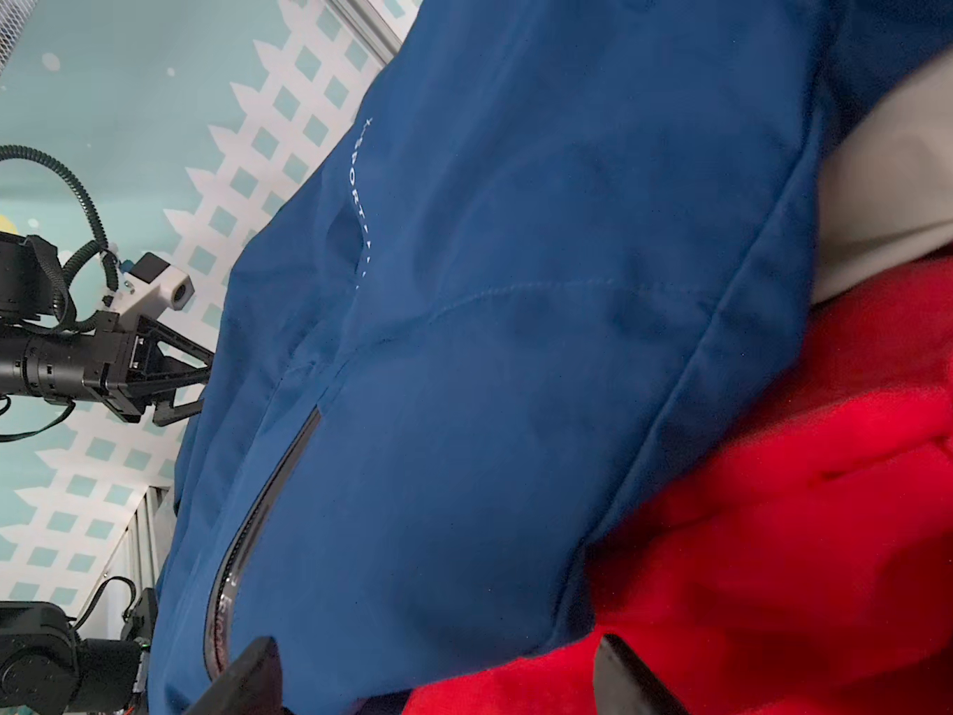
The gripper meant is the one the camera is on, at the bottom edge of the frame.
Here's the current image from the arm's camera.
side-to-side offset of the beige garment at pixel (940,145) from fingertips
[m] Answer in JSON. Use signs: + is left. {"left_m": -0.113}
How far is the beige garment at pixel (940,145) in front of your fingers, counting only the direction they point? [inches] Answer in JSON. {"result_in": 2.3}
